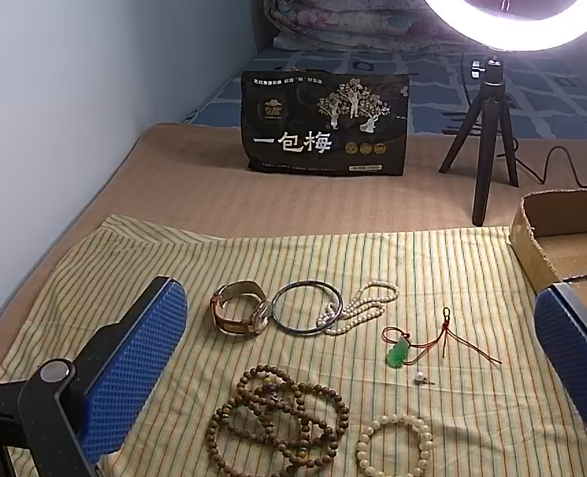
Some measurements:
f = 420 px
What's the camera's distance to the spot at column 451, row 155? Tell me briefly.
That's 57.6 cm.
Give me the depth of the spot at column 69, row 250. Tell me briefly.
Somewhere near 49.3 cm.
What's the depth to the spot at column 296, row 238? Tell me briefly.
Roughly 49.4 cm from the viewpoint.
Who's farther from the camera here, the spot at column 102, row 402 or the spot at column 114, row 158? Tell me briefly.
The spot at column 114, row 158 is further.
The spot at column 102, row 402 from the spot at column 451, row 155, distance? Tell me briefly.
Just about 58.9 cm.
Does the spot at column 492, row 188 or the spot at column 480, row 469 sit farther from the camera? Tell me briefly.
The spot at column 492, row 188 is more distant.
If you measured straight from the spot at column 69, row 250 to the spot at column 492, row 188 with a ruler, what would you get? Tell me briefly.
Around 58.6 cm.
